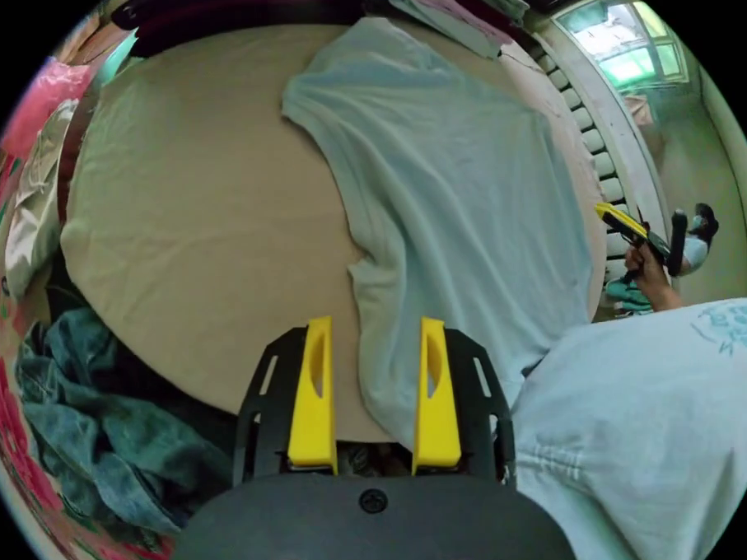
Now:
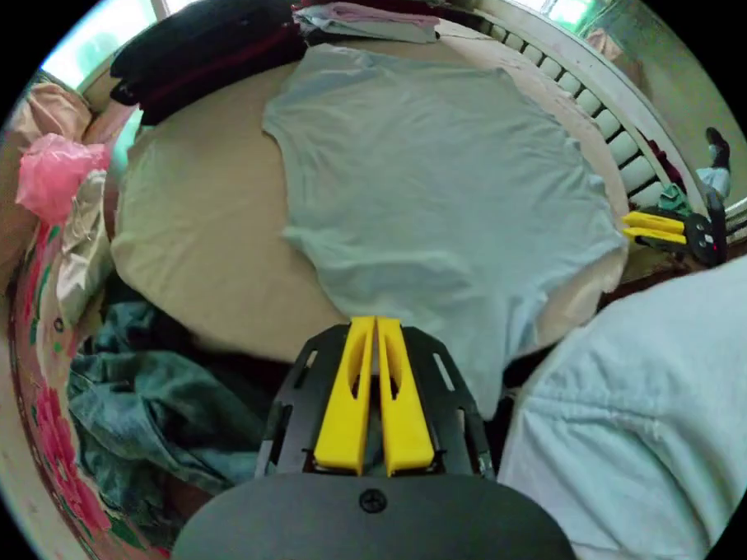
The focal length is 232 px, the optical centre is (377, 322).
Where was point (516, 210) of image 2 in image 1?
[531, 323]
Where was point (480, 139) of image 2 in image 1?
[524, 223]
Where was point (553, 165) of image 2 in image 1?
[571, 264]
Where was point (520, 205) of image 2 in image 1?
[536, 317]
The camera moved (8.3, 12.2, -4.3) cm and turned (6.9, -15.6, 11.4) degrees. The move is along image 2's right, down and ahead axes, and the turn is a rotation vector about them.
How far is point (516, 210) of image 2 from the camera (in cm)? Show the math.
Same point in image 1: (531, 323)
Lens distortion: too large to triangulate
Estimated depth ≈ 23.8 cm
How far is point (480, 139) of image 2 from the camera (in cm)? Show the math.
Same point in image 1: (524, 223)
Lens distortion: too large to triangulate
Estimated depth ≈ 26.0 cm
